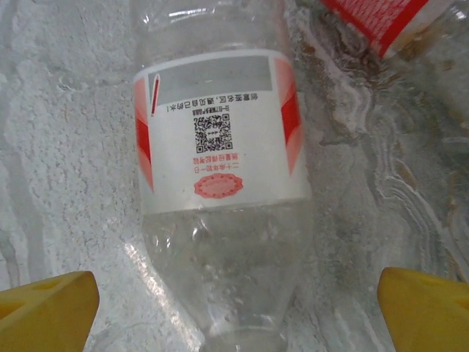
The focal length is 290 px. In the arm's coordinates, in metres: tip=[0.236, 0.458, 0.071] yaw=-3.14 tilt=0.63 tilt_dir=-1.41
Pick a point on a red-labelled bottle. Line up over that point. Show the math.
Red-labelled bottle: pixel (220, 133)
Where the gripper would land: (238, 284)
Gap right in the picture ≈ -0.003 m
Gap up in the picture ≈ 0.046 m
Picture right, in the arm's axes = (cos(yaw), sin(yaw)) = (cos(-3.14), sin(-3.14)) = (-1.000, -0.002)
Picture up, in the arm's axes = (-sin(yaw), cos(yaw)) = (0.002, -1.000)
Move = gap right × picture right + gap up × picture up = -0.003 × (-1.000, -0.002) + 0.046 × (0.002, -1.000) = (0.003, -0.046) m
Goal = tip + move = (0.236, 0.458) + (0.003, -0.046) = (0.239, 0.412) m
Distance to move = √(0.003² + (-0.046)²) = 0.046 m
Already lined up (within 0.02 m)? 0.046 ≥ 0.02, so no
